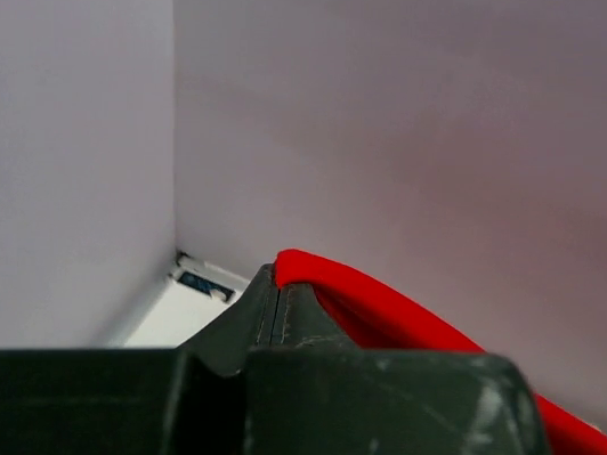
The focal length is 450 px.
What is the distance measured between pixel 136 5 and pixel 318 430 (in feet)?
1.889

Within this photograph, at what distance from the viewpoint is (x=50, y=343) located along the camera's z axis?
596mm

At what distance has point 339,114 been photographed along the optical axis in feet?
1.964

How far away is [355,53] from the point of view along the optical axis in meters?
0.544

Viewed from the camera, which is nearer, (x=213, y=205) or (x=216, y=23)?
(x=216, y=23)

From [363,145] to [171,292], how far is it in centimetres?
44.6

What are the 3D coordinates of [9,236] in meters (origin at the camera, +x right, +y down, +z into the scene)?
(-0.303, 0.009, 0.455)

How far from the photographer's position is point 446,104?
0.543 m

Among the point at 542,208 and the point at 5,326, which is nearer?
the point at 5,326

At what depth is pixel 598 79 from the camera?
18.66 inches

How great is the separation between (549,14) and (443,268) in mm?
370

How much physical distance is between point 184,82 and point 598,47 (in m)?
0.516

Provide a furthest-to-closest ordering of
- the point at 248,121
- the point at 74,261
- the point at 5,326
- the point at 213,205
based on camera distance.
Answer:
the point at 213,205, the point at 248,121, the point at 74,261, the point at 5,326

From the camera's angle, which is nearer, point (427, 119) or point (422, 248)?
point (427, 119)

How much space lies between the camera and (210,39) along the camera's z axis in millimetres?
596

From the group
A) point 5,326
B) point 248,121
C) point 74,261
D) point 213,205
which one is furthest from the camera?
point 213,205

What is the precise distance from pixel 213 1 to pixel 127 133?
20.3 cm

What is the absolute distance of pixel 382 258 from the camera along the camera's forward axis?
0.723 m

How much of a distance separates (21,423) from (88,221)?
600 mm

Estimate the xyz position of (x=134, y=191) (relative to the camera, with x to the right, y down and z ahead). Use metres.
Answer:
(-0.248, -0.053, 0.653)

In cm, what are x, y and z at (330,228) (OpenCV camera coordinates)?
(4.3, 0.2, 72.3)

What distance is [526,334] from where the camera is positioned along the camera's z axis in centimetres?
71.4

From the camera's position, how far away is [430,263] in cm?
69.5
